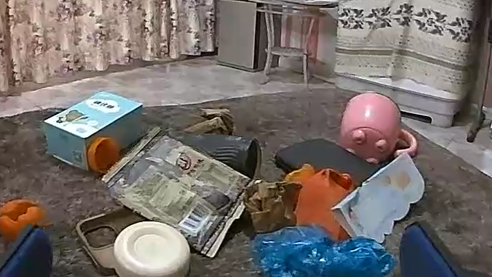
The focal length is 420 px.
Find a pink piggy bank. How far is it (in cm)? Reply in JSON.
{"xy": [371, 123], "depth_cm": 48.8}
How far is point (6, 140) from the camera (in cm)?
50.5
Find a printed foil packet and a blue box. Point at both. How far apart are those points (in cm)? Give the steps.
Printed foil packet: pixel (183, 184), depth ~ 38.8 cm
Blue box: pixel (94, 126), depth ~ 47.0 cm
Offset in the image plane ~ 12.2 cm
Depth offset = 47.0 - 38.8 = 8.2 cm
Total distance = sqrt(offset in the image plane**2 + depth offset**2) = sqrt(12.2**2 + 8.2**2) = 14.7 cm
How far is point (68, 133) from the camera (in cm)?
45.5
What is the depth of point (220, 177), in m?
0.403
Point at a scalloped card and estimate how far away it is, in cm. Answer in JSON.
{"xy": [382, 198], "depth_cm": 39.2}
